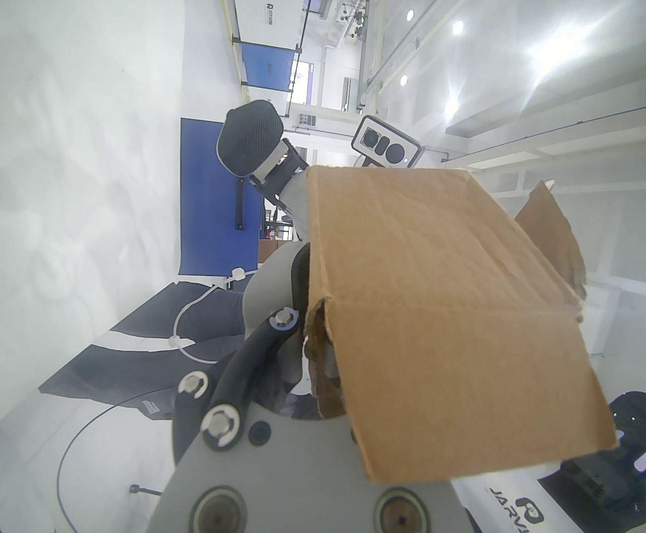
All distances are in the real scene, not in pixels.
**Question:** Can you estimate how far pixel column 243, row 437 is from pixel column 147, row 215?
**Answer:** about 0.454 m

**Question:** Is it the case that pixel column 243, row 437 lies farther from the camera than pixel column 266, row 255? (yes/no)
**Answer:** no

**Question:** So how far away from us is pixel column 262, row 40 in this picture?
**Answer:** about 3.640 m

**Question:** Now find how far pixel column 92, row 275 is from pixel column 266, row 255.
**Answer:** about 0.576 m

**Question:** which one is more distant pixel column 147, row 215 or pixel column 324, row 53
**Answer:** pixel column 324, row 53

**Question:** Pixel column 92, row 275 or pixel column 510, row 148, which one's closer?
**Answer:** pixel column 92, row 275

